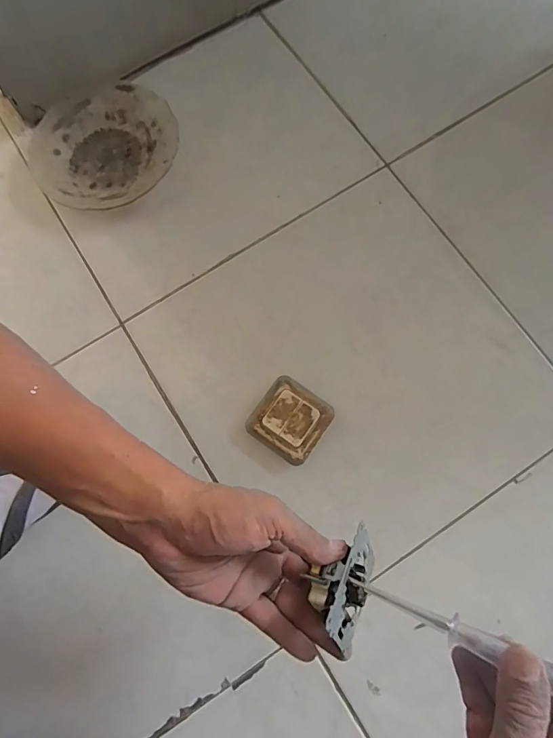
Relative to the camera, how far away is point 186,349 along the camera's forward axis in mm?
515

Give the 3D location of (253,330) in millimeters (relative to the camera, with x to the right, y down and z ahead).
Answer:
(-28, -47, 514)

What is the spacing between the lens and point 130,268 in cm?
53.8

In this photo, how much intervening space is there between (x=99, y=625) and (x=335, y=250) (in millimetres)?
508

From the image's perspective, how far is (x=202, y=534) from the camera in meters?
0.256

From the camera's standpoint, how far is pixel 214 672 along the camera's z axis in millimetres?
436

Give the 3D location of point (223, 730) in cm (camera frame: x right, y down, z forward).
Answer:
(-5.4, 36.5, 42.5)

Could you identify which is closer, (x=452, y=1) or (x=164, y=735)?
(x=164, y=735)

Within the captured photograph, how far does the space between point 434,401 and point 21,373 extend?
415 millimetres

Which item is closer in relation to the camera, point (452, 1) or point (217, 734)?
point (217, 734)

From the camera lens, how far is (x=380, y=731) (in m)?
0.418

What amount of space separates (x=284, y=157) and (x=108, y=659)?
628 mm

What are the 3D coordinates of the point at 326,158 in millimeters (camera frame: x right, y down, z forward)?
(68, -283, 567)

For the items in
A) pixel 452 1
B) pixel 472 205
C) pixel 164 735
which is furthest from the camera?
pixel 452 1

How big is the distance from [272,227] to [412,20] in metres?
0.378

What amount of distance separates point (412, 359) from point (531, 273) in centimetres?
19.3

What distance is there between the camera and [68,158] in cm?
56.9

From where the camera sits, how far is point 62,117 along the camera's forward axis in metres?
0.564

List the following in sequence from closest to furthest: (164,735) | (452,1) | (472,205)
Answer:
(164,735) → (472,205) → (452,1)

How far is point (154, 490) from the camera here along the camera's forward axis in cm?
26.4

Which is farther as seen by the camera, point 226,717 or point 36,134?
point 36,134

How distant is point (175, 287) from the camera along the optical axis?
53.2 cm

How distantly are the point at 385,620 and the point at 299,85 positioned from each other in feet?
2.218
